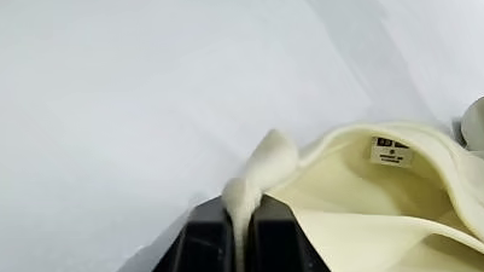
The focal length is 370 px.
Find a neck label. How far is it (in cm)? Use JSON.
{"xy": [386, 151], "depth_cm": 13.2}
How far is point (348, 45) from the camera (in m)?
0.231
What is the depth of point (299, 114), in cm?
17.2
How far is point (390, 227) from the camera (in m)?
0.116
